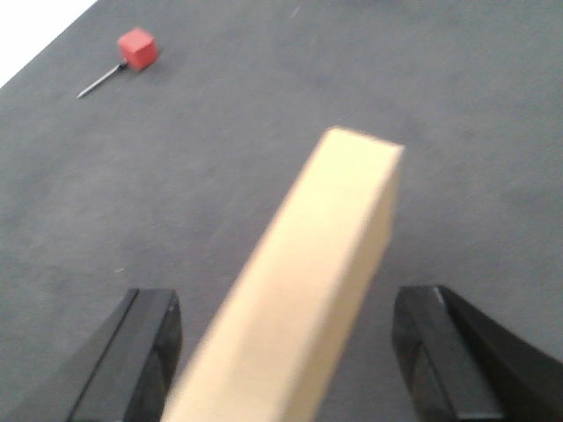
Report the point-to-point distance between the cardboard box at 309,290 and the surface at 89,128. In centimeters, please. No need to be exact.

The segment joining the cardboard box at 309,290 and the surface at 89,128 has a length of 44cm.

Estimate the distance from the camera to the surface at 308,258. In centimeters, please. No need to be exact.

The surface at 308,258 appears at a camera distance of 27cm.

How far apart, point to point, are the surface at 407,288 and the surface at 114,14 in centimeters? No need to be exact.

The distance of the surface at 407,288 from the surface at 114,14 is about 75cm.

distance from camera to the cardboard box at 309,290 in centimeters? No need to be exact.

Measured from the camera, the cardboard box at 309,290 is 26cm away.

I'd like to know which is nearer the camera: the surface at 530,195 or the surface at 172,304.

When the surface at 530,195 and the surface at 172,304 are compared by distance to the camera, the closer is the surface at 172,304.

